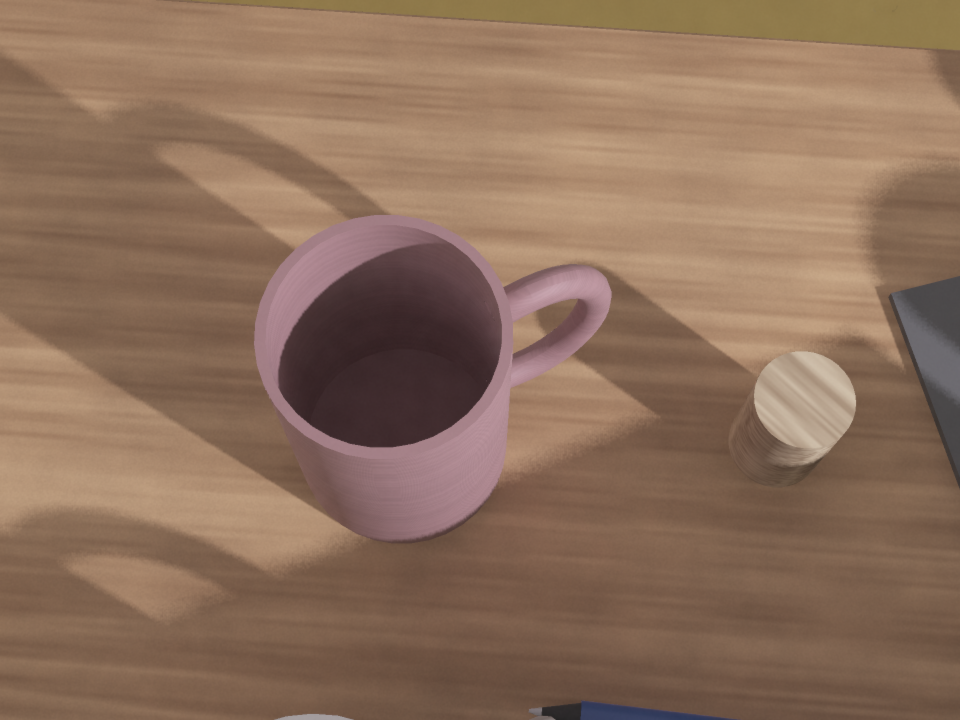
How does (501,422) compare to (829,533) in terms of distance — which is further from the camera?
(829,533)

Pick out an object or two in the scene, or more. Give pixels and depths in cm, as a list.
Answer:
- cylinder (791, 418): 44.8 cm

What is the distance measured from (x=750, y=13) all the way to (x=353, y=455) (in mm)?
1113

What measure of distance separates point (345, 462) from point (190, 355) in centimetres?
13.2

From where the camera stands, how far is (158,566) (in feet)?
1.583

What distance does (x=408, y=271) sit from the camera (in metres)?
0.435

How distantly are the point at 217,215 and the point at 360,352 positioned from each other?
76 millimetres

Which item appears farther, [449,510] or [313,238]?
[449,510]

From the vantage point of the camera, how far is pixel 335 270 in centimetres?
42.4

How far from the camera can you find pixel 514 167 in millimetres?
528

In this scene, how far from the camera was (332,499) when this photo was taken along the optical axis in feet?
1.481

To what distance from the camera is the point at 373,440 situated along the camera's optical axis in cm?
49.2

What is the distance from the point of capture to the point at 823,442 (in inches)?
17.54

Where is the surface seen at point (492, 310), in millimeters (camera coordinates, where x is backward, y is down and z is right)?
(-412, -14, 3)

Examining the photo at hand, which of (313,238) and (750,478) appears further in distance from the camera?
(750,478)

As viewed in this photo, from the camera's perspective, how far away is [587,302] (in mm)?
435

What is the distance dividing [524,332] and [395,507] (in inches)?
3.85

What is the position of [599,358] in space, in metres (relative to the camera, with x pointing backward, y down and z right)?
(-0.505, -0.001, 0.040)
